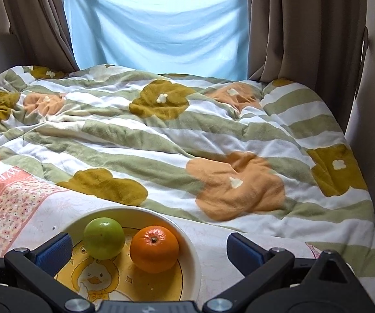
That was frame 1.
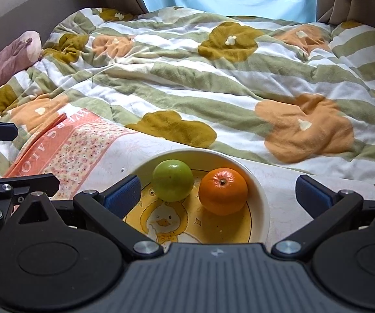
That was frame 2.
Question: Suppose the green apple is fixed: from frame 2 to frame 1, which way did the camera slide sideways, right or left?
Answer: right

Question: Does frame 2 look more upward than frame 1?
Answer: no

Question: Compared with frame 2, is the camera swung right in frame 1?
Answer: yes

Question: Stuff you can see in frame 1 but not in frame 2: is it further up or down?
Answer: up

